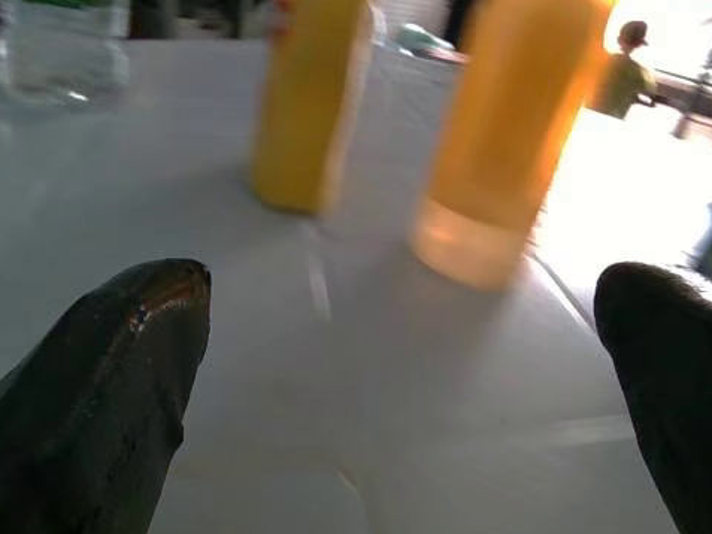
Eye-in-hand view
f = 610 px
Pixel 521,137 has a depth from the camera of 22.4 cm.
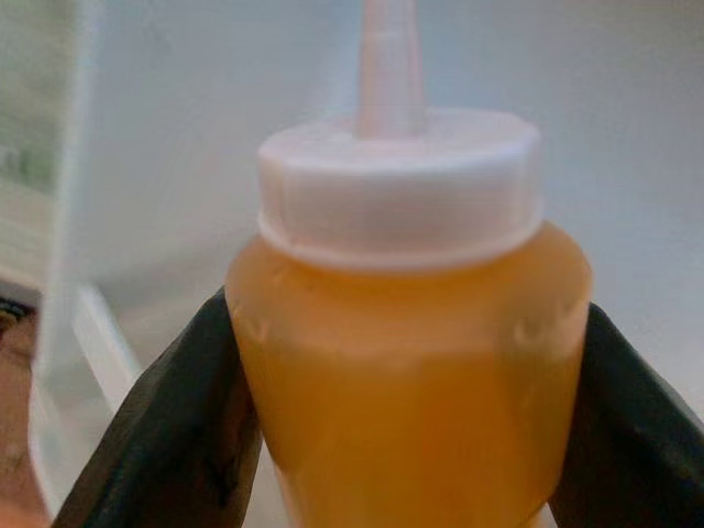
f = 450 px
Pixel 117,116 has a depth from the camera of 11.8 cm.
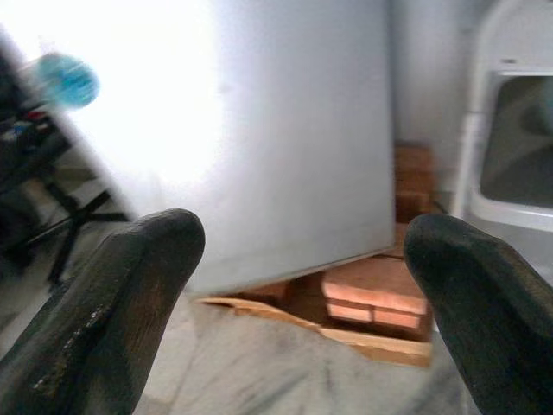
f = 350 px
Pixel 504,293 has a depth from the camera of 6.5 cm.
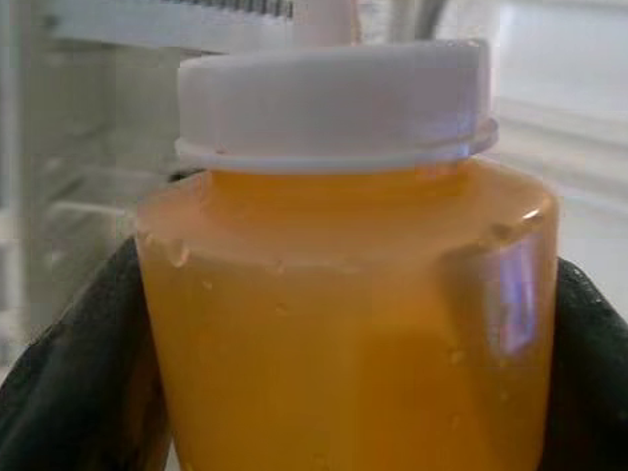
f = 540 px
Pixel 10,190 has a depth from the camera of 53.4 cm.
